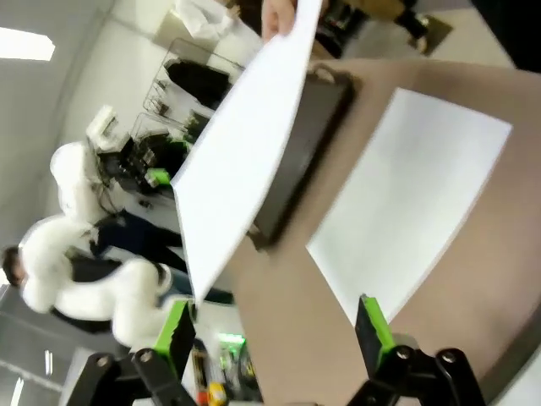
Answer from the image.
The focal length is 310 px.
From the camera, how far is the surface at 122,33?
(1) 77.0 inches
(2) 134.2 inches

(2) 134.2 inches

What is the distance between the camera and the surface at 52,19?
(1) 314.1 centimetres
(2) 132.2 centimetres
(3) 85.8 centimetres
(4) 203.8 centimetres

(4) 203.8 centimetres

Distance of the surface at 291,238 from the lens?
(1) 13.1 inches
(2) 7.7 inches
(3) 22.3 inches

(3) 22.3 inches

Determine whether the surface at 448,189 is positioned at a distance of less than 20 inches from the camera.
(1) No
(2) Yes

(2) Yes

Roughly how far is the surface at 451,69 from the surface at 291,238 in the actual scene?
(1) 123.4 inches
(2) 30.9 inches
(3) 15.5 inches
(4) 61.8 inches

(3) 15.5 inches

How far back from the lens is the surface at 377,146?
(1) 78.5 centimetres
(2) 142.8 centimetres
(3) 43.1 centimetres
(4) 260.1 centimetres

(3) 43.1 centimetres

